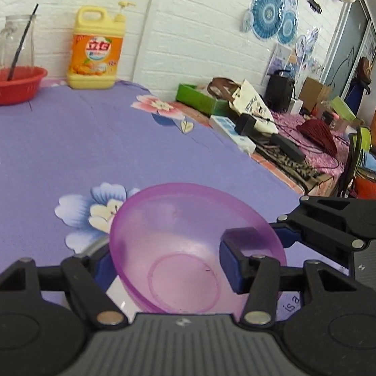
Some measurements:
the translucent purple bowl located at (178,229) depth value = 163 mm
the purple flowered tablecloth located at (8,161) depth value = 287 mm
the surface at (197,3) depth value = 729 mm
